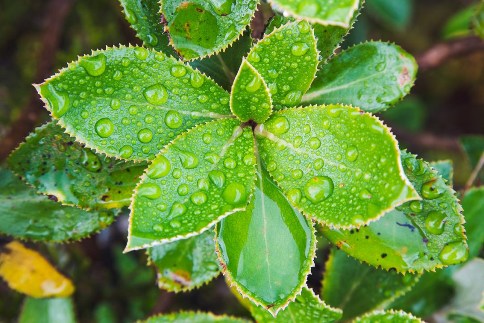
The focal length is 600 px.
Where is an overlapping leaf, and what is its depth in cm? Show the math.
Location: (131, 100)
Edge pixels: (43, 98), (227, 102)
Size in the image = √((227 - 43)² + (102 - 98)²) = 184 px
Physical size ≈ 3.0 cm
Depth = focal length × physical size / size in the image = 600 × 3.0 / 184 = 9.8 cm
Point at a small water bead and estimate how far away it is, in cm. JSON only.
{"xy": [318, 189], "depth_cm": 9.8}
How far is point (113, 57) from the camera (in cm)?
9.7
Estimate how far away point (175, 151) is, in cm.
9.6
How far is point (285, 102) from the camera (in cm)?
10.3
